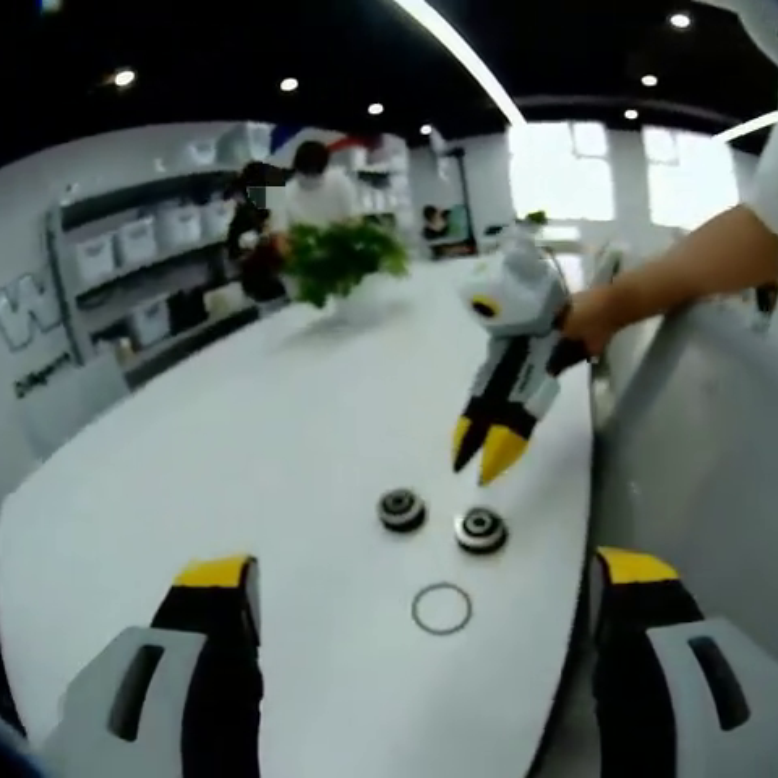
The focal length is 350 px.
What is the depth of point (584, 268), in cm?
125.0
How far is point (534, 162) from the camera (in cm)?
390.4
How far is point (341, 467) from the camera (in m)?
0.39
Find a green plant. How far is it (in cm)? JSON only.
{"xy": [331, 258], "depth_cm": 80.1}
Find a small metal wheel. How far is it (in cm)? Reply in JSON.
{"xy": [402, 511], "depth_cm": 29.3}
